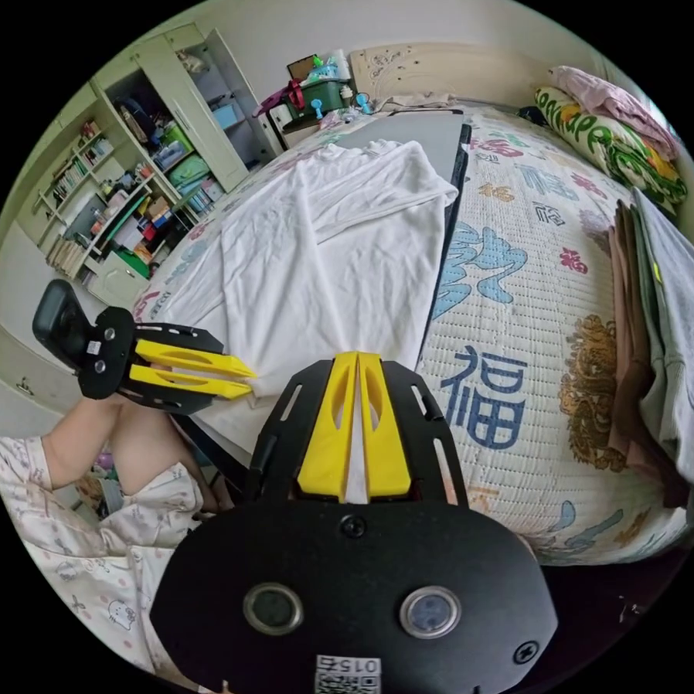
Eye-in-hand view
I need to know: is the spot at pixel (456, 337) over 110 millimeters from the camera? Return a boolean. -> True
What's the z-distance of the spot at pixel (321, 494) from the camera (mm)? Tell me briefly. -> Roughly 56 millimeters.
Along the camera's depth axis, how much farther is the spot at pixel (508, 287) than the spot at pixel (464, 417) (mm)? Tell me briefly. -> Just about 36 millimeters.
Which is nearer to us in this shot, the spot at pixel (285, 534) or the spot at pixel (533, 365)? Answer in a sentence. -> It's the spot at pixel (285, 534).
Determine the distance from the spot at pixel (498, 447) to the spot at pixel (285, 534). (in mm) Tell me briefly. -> Just about 183 millimeters.
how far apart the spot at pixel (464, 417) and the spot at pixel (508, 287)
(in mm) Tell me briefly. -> 157 millimeters
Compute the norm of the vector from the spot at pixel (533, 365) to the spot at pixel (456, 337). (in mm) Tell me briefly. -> Straight line: 84 millimeters.
